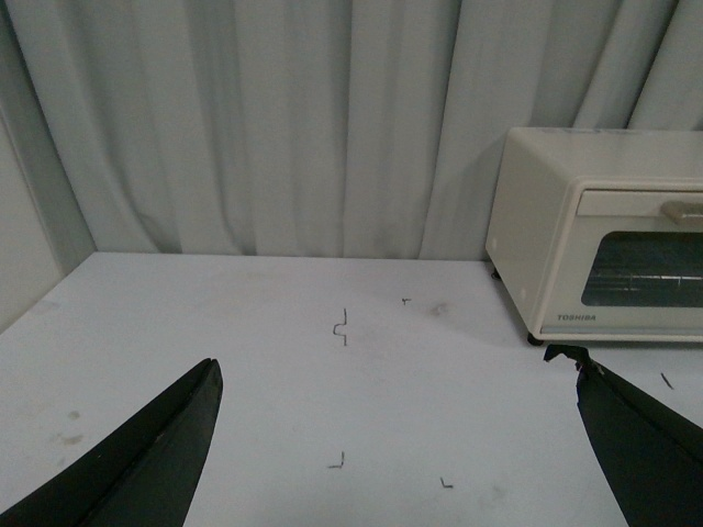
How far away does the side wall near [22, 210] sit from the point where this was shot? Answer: 52.9 centimeters
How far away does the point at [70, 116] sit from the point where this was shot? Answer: 53.0 centimeters
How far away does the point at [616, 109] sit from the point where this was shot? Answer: 52.2 centimeters
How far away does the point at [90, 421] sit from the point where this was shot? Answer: 40.5 centimeters
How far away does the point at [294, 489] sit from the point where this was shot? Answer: 34.9 centimeters
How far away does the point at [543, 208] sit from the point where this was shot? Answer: 44.2 centimeters
